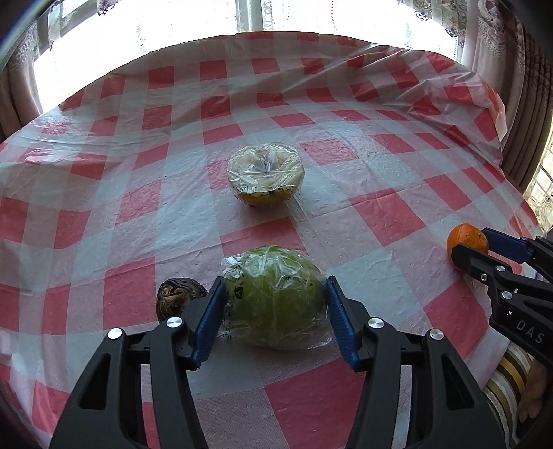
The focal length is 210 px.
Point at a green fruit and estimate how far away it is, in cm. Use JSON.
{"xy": [275, 289], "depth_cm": 9.5}
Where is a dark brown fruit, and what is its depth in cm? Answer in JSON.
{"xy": [175, 292], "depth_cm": 10.8}
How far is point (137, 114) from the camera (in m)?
0.293
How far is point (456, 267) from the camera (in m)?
0.130
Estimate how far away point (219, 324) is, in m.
0.093
